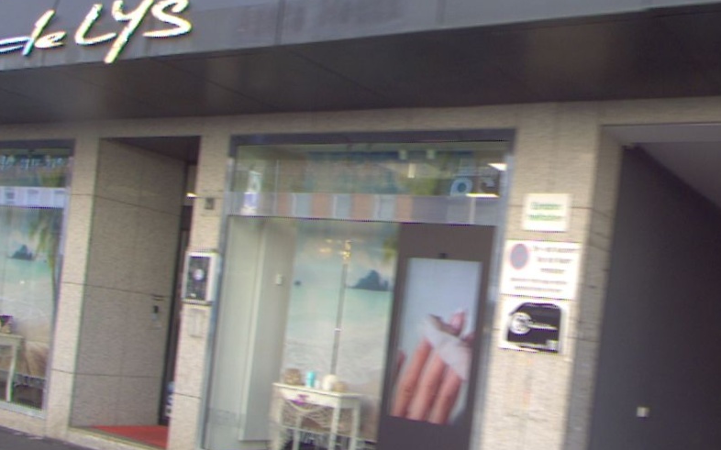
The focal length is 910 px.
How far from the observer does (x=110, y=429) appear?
31.4 ft

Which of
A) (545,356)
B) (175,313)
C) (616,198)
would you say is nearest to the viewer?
(545,356)

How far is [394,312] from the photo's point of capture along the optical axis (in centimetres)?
703

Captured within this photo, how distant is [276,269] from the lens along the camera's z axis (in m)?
8.82

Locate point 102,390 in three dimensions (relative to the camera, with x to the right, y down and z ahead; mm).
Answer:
(-2663, 1674, 9646)

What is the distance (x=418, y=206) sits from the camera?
7058 millimetres

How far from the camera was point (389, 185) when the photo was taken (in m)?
8.02

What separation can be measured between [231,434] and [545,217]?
383cm

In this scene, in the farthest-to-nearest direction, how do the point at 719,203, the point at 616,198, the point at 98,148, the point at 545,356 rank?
the point at 98,148 > the point at 719,203 > the point at 616,198 > the point at 545,356

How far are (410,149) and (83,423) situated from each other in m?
4.45

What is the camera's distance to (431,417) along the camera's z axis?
22.2 ft

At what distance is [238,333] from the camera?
8568 millimetres

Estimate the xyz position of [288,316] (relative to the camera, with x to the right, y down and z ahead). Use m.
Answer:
(-0.69, 0.85, 8.83)

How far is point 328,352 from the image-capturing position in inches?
321

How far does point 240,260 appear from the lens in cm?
859

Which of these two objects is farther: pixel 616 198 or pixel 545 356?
pixel 616 198

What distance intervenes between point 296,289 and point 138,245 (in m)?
2.36

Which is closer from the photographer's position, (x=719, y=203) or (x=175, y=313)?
(x=719, y=203)

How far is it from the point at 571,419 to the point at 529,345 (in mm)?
584

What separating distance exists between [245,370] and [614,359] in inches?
142

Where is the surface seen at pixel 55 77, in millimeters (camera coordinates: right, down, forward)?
(-2417, -1103, 7923)

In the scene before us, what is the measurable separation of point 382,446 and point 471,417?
0.85 m
